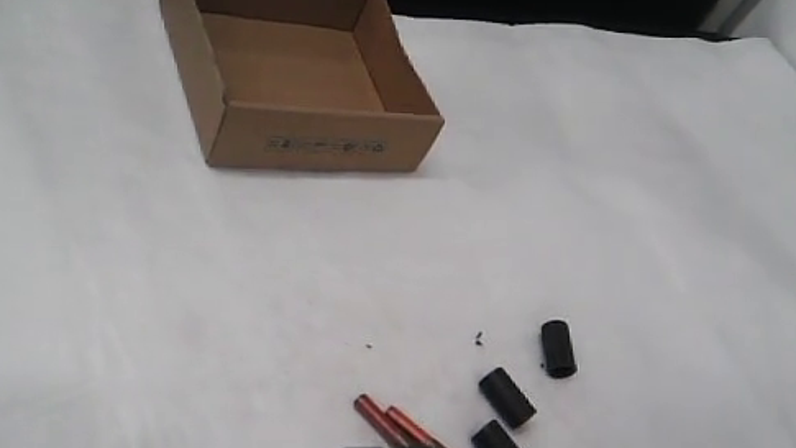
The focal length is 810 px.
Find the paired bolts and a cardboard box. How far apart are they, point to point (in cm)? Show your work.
Paired bolts: pixel (404, 420), depth ~ 42.4 cm
Cardboard box: pixel (297, 69), depth ~ 56.1 cm
Gap in the image plane ~ 23.2 cm
Depth gap = 56.1 - 42.4 = 13.7 cm
Distance = sqrt(gap in the image plane**2 + depth gap**2) = sqrt(23.2**2 + 13.7**2) = 26.9 cm
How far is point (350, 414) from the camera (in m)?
0.424
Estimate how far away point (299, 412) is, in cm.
41.3
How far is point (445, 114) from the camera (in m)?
0.603
